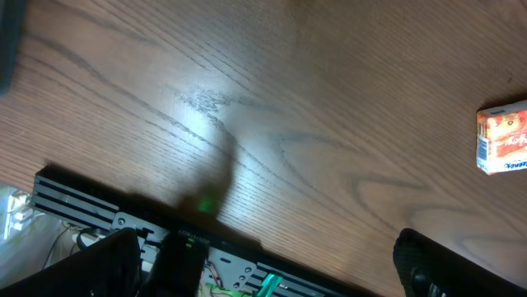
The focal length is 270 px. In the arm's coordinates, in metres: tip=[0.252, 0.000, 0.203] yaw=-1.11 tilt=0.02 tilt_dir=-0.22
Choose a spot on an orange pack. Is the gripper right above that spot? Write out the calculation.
Orange pack: at (502, 120)
Where the gripper would land: (262, 94)
Gap right in the image ≈ 0.250 m
Gap up in the image ≈ -0.017 m
Image right, in the arm's axes = (cos(yaw), sin(yaw)) = (cos(-1.11), sin(-1.11)) = (0.445, -0.896)
Image up, in the arm's axes = (-sin(yaw), cos(yaw)) = (0.896, 0.445)
Move = gap right × image right + gap up × image up = 0.250 × (0.445, -0.896) + (-0.017) × (0.896, 0.445) = (0.096, -0.232) m
Target = tip + move = (0.252, 0.000) + (0.096, -0.232) = (0.348, -0.232) m
Distance to move = √(0.096² + (-0.232)²) = 0.251 m
Lined up (within 0.02 m)? 0.251 ≥ 0.02, so no
